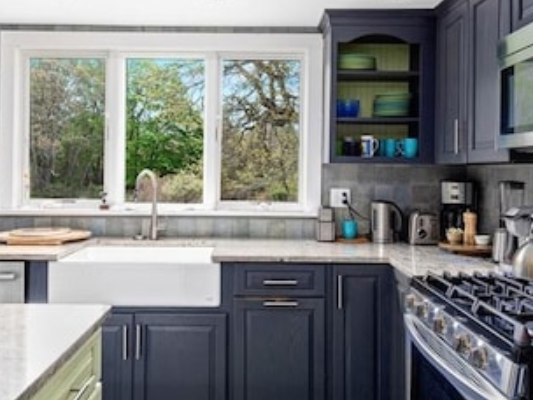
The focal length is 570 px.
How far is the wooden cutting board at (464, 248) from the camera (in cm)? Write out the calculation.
Edges: (439, 248), (491, 251)
Physical span ≈ 27.3 cm
Span in pixels = sqrt((491 - 439)^2 + (251 - 248)^2) = 52 px
Distance = focal length * physical span / span in pixels = 570 * 27.3 / 52 = 299.2 cm
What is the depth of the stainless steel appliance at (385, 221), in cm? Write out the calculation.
Edges: (386, 200), (386, 244)
Physical span ≈ 26.4 cm
Span in pixels = 244 - 200 = 44 px
Distance = focal length * physical span / span in pixels = 570 * 26.4 / 44 = 342.0 cm
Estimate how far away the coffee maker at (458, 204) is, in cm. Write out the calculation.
Edges: (442, 179), (442, 239)
Physical span ≈ 35.2 cm
Span in pixels = 239 - 179 = 60 px
Distance = focal length * physical span / span in pixels = 570 * 35.2 / 60 = 334.4 cm
